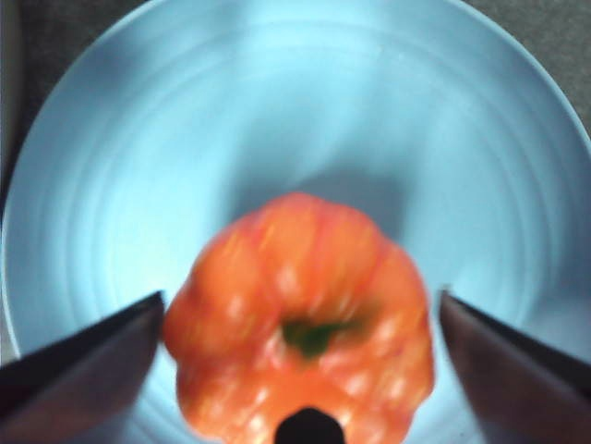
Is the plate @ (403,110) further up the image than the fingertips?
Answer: yes
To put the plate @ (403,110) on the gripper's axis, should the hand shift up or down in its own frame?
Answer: up
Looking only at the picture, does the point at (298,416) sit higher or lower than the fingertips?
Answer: lower
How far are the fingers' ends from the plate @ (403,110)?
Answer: 78 mm
